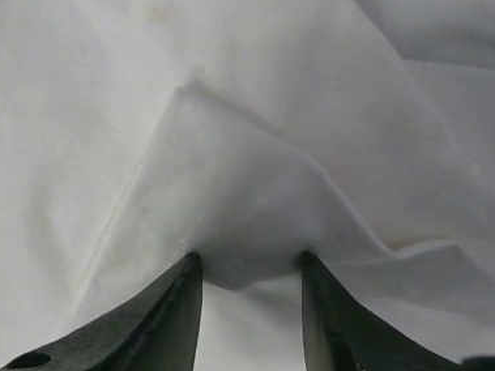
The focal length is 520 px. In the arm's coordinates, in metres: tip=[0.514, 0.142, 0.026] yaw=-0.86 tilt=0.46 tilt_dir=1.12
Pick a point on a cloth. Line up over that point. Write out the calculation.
Cloth: pixel (415, 88)
Where the gripper would land: (253, 258)
Gap right in the picture ≈ 0.042 m
Gap up in the picture ≈ 0.051 m
Picture right, in the arm's axes = (cos(yaw), sin(yaw)) = (cos(-0.86), sin(-0.86)) = (0.652, -0.758)
Picture up, in the arm's axes = (-sin(yaw), cos(yaw)) = (0.758, 0.652)
Move = gap right × picture right + gap up × picture up = 0.042 × (0.652, -0.758) + 0.051 × (0.758, 0.652) = (0.066, 0.001) m
Goal = tip + move = (0.514, 0.142) + (0.066, 0.001) = (0.580, 0.143) m
Length of the move = √(0.066² + 0.001²) = 0.066 m
Lined up before the move (within 0.02 m)? 0.066 ≥ 0.02, so no
